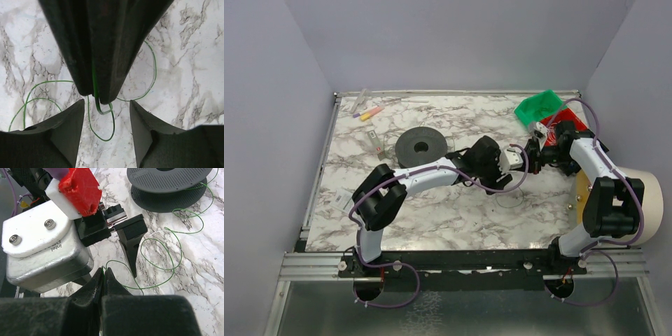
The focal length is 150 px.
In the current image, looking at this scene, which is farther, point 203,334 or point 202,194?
point 202,194

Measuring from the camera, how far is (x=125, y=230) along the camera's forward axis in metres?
0.135

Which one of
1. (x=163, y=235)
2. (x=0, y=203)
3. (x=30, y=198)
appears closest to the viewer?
(x=163, y=235)

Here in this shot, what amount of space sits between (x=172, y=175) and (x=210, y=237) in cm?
16.2

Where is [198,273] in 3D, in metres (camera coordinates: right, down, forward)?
(0.168, 0.041, 0.285)

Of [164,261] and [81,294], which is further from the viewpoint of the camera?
[164,261]

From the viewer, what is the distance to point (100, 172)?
532mm

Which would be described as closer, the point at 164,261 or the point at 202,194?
the point at 164,261

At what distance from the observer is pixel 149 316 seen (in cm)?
3.1

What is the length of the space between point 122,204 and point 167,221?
0.459 feet

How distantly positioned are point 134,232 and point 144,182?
0.261 m

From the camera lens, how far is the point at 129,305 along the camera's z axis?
0.033m

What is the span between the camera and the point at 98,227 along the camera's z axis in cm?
12.3

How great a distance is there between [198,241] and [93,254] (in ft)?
0.794

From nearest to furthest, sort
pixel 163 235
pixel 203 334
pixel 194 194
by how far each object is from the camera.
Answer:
1. pixel 203 334
2. pixel 163 235
3. pixel 194 194

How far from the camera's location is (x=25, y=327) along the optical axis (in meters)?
0.030

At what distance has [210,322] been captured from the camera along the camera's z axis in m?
0.243

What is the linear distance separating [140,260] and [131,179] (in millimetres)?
202

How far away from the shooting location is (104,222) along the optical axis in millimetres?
126

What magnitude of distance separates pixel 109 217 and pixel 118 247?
229 mm

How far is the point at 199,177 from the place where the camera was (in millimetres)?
308

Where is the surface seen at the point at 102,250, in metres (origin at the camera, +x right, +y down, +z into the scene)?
(-0.023, -0.003, 0.369)

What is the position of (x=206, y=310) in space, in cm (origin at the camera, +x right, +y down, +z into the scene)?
(16.4, 10.2, 25.3)
